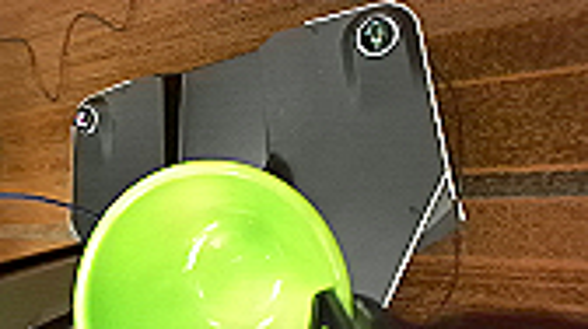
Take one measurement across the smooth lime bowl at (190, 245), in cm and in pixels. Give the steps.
Physical size ≈ 10.7 cm
Edges: (89, 245), (337, 245)
Size in the image = 337 − 89 = 248 px
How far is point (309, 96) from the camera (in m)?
0.449
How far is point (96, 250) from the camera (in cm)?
13.0
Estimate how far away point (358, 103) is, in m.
0.423
